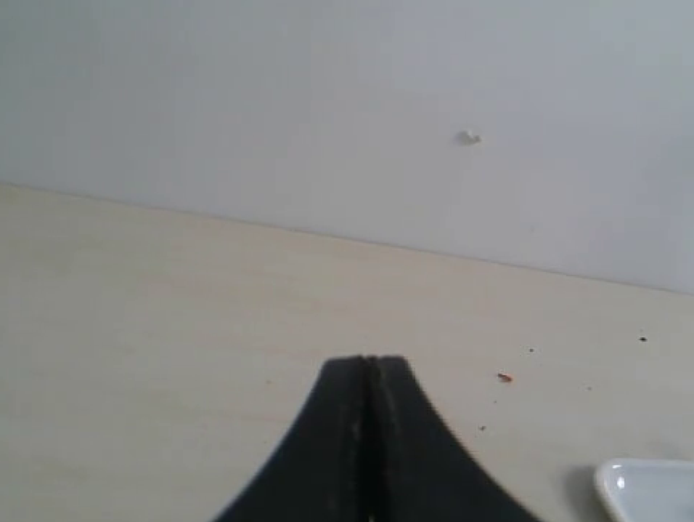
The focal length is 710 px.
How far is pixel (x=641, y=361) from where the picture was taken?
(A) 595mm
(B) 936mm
(A)
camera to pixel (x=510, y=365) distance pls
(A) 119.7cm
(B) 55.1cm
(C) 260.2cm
(B)
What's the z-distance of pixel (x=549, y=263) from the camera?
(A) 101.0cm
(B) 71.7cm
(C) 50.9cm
(B)
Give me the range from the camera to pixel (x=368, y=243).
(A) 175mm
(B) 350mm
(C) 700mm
(C)
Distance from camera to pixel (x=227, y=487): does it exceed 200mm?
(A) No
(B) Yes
(B)
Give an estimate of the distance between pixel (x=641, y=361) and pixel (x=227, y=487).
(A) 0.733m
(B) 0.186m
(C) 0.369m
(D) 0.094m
(C)
